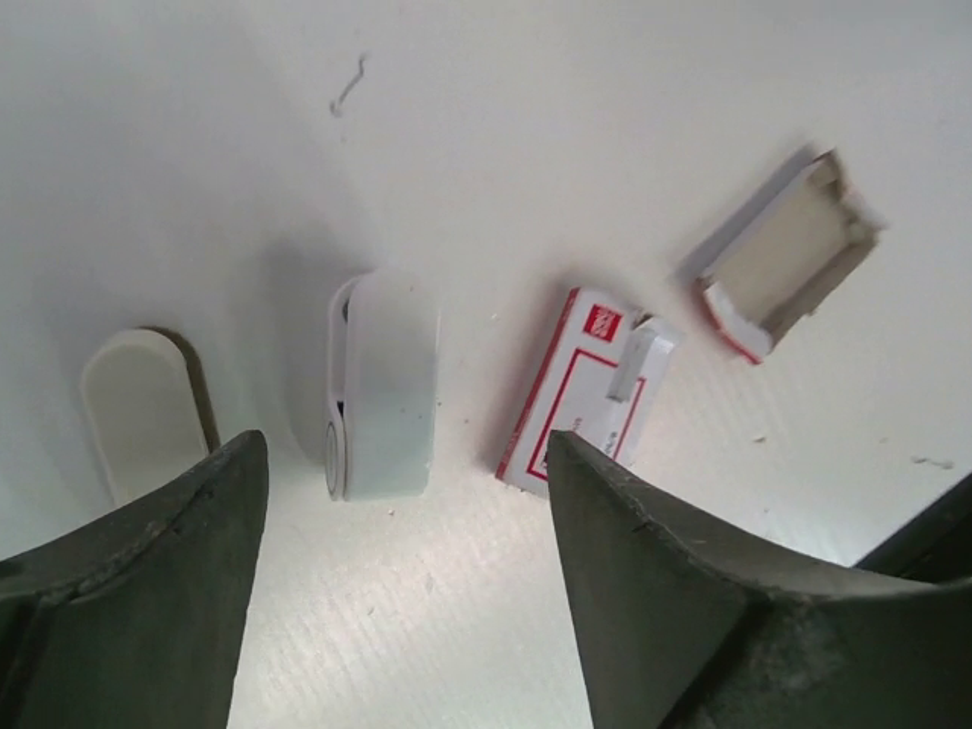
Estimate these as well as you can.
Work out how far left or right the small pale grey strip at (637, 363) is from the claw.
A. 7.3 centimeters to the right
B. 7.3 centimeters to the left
A
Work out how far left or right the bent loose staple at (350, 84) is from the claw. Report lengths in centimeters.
1.8 centimeters to the left
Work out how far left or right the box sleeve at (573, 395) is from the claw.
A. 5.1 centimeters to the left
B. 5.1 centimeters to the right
B
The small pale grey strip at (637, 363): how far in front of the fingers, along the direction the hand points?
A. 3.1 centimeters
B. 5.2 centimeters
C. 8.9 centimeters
B
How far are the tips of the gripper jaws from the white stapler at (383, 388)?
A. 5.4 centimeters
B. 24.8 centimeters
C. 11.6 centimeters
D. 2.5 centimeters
D
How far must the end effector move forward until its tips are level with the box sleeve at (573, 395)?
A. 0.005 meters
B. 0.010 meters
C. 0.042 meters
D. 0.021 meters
C
